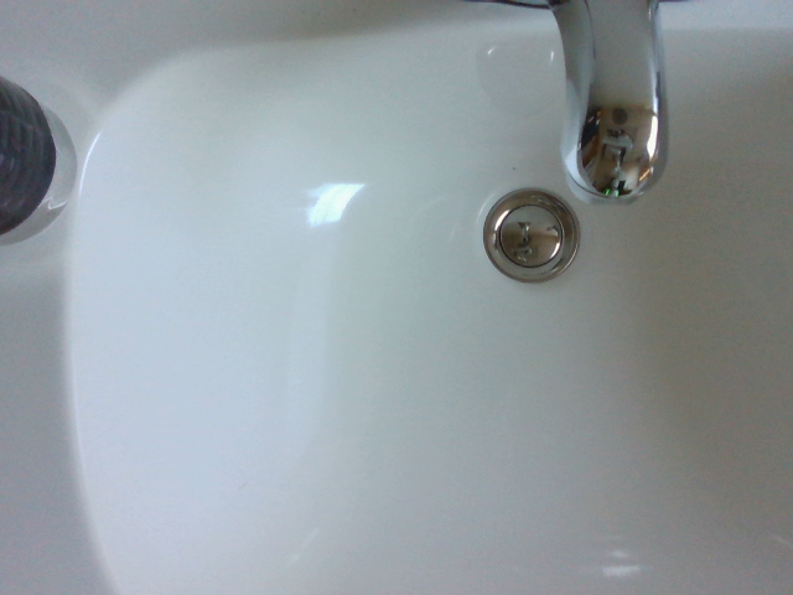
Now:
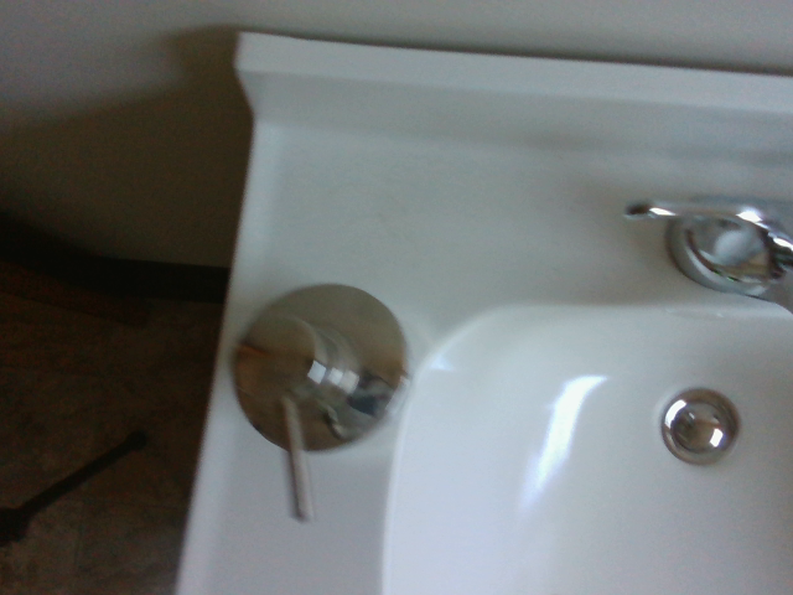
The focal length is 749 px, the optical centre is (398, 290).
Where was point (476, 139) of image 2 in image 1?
out of view
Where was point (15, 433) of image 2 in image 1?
out of view
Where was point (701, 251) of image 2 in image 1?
out of view
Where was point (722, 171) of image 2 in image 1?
out of view
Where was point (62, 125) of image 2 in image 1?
out of view
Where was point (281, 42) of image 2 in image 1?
out of view
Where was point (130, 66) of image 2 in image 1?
out of view
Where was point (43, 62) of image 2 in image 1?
out of view
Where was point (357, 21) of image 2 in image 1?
out of view
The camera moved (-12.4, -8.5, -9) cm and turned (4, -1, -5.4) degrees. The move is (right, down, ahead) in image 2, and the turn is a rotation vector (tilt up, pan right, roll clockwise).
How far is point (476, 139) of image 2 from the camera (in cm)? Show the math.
In image 1: out of view, so can't triangulate
Depth: about 40.7 cm
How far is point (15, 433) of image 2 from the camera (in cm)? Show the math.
In image 1: out of view, so can't triangulate
Depth: about 131.2 cm
